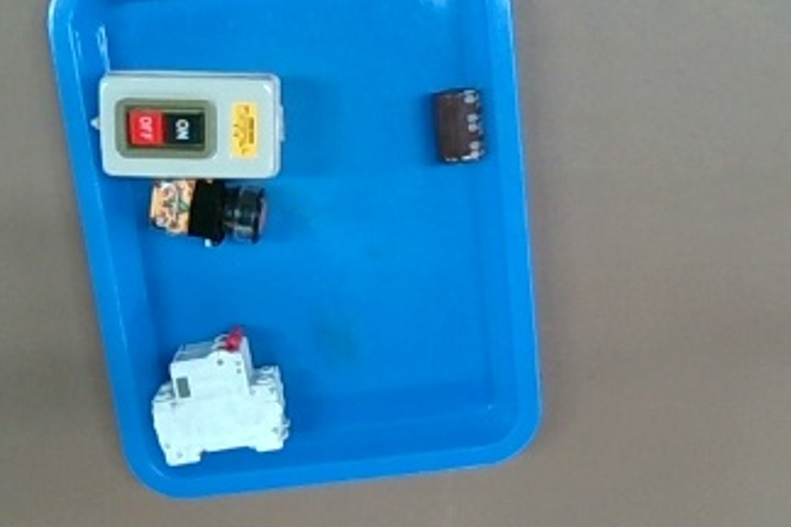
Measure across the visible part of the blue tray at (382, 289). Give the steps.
Real span ≈ 26.2 cm
Edge pixels: (85, 235), (524, 185)
Apparent span = √((524 − 85)² + (235 − 185)²) = 442 px
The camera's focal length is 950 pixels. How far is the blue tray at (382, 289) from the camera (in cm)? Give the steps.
Depth = focal length × real span / apparent span = 950 × 26.2 / 442 = 56.3 cm
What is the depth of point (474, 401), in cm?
62.1
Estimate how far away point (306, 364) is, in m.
0.614
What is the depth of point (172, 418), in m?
0.581
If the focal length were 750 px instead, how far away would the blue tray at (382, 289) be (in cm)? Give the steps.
Depth = focal length × real span / apparent span = 750 × 26.2 / 442 = 44.5 cm
